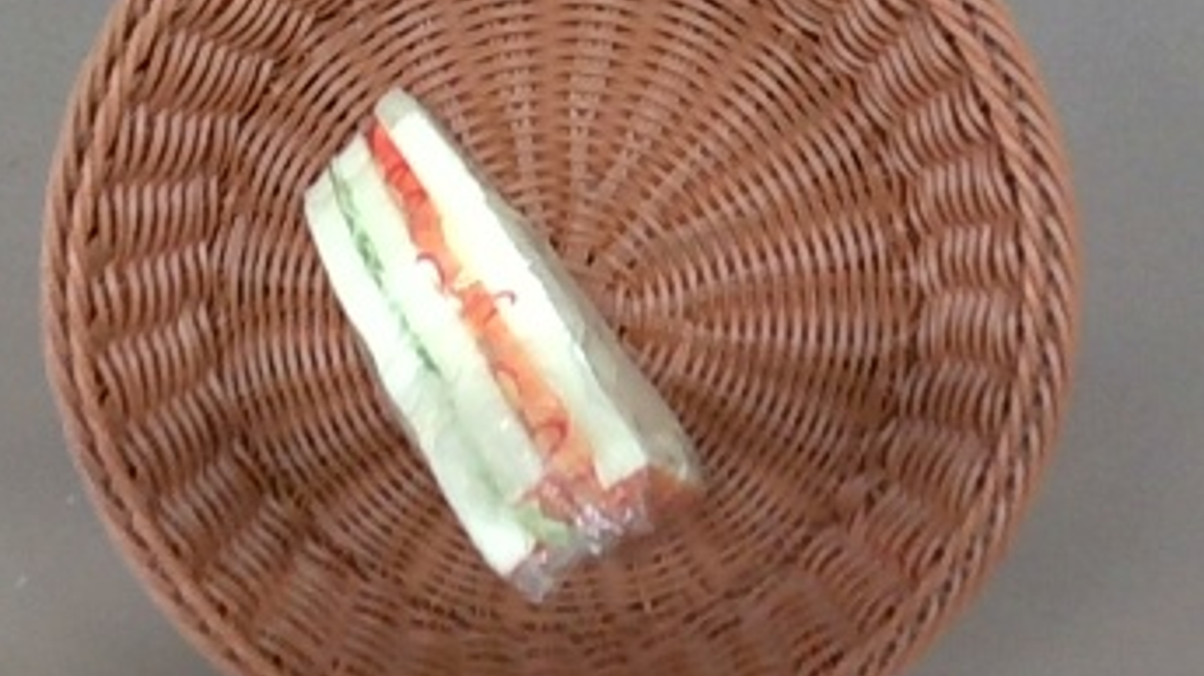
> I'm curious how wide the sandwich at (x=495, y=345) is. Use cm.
5.5 centimeters
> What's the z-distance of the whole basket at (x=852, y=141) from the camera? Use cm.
40.6 centimeters
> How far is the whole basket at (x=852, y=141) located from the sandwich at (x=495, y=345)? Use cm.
14.0 centimeters
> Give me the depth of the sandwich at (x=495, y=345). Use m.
0.342 meters
